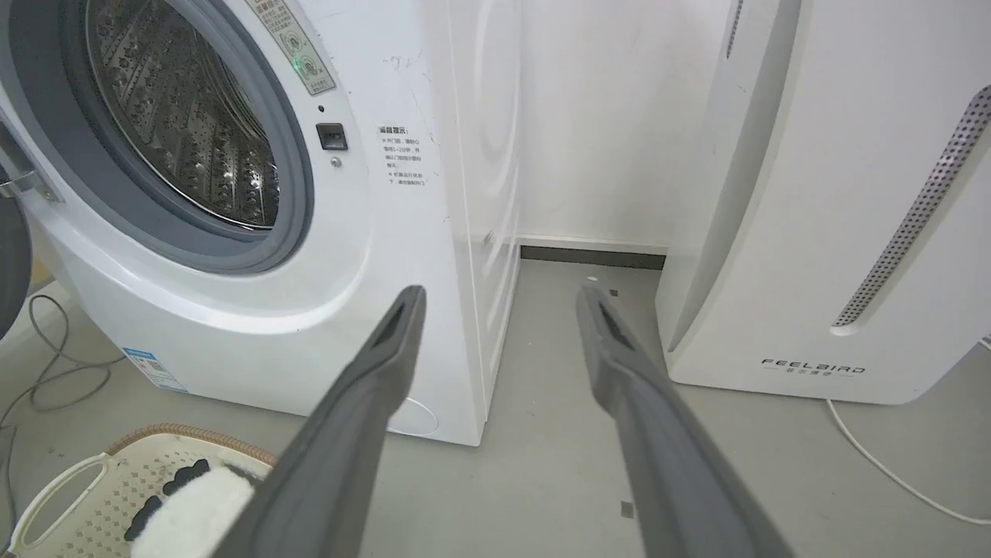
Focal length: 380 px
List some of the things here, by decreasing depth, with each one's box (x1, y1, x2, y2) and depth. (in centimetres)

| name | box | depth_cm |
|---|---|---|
| white washing machine | [0, 0, 520, 445] | 56.3 |
| beige laundry basket | [9, 424, 276, 558] | 48.0 |
| white air purifier | [657, 0, 991, 404] | 41.9 |
| white fluffy cloth | [131, 467, 254, 558] | 40.4 |

